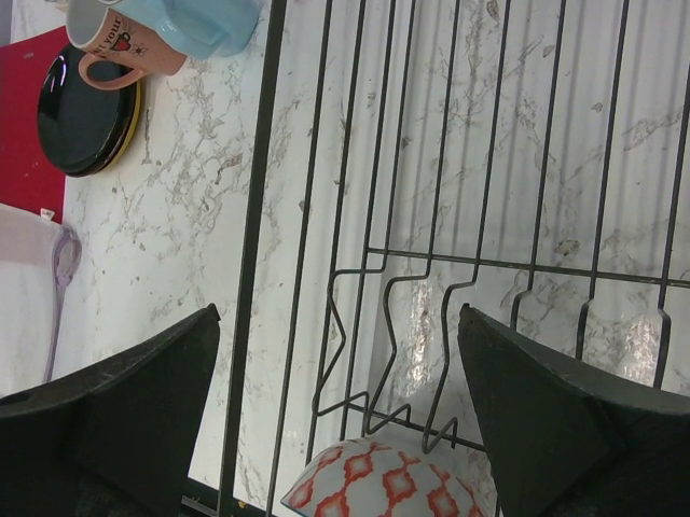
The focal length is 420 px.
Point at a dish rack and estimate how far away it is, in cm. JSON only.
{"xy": [566, 268], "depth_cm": 24.5}
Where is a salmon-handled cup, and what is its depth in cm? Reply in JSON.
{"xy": [104, 32], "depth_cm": 34.6}
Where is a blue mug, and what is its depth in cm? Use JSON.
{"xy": [202, 29], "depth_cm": 32.7}
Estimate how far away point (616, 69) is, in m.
0.236
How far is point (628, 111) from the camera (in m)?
0.233
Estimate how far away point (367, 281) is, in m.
0.310
